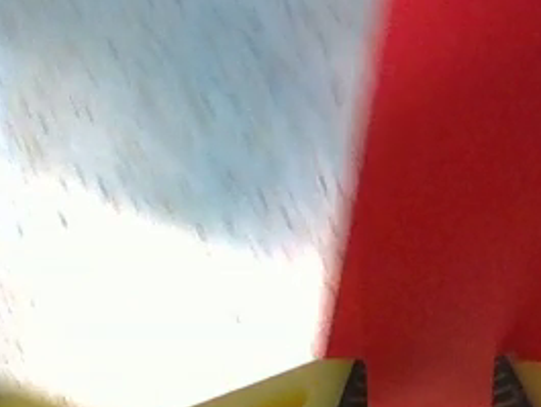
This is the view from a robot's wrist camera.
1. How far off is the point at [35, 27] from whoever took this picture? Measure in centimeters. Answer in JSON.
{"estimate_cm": 22.8}
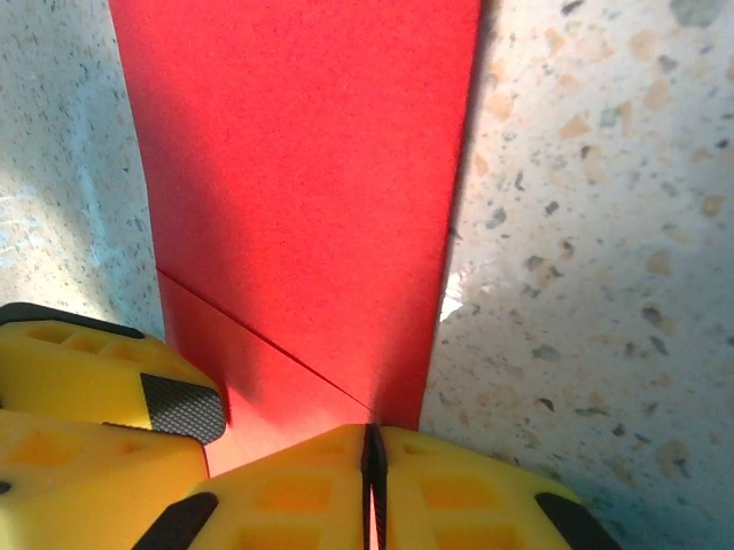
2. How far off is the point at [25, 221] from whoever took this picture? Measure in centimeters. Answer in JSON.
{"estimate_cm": 21.2}
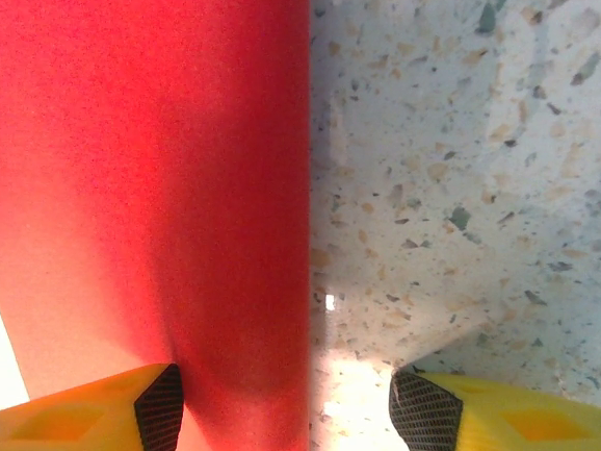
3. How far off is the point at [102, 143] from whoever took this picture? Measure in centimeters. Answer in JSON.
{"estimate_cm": 7.9}
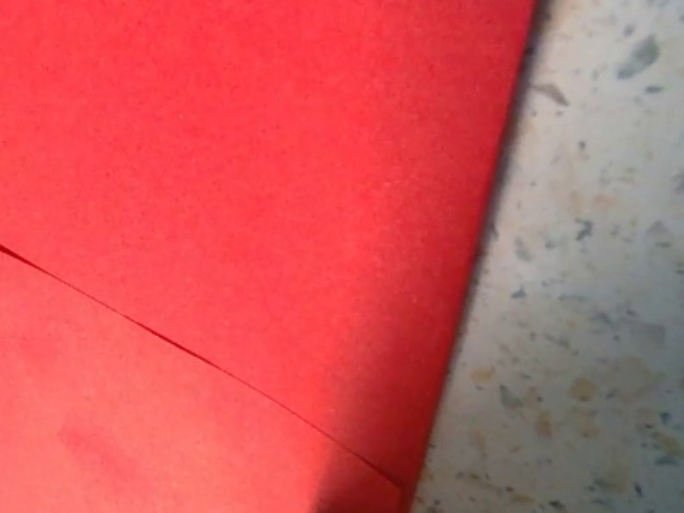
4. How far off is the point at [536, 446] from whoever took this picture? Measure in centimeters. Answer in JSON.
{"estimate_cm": 7.0}
